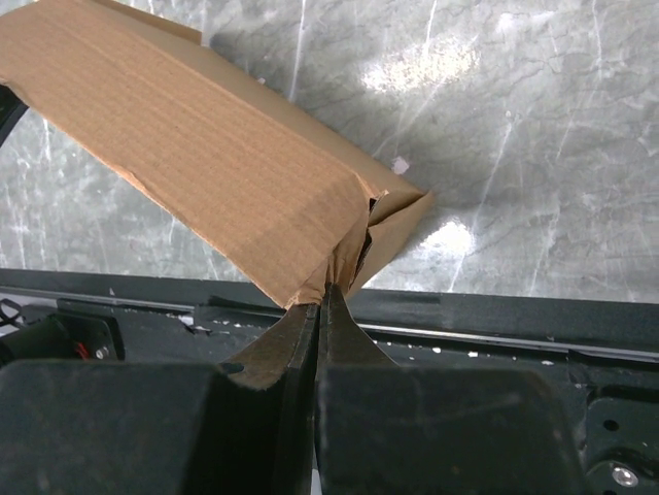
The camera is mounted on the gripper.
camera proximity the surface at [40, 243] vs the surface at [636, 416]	The surface at [636, 416].
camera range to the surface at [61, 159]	39 cm.
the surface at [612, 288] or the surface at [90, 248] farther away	The surface at [90, 248].
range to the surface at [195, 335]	35 cm.
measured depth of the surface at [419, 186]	22 cm.
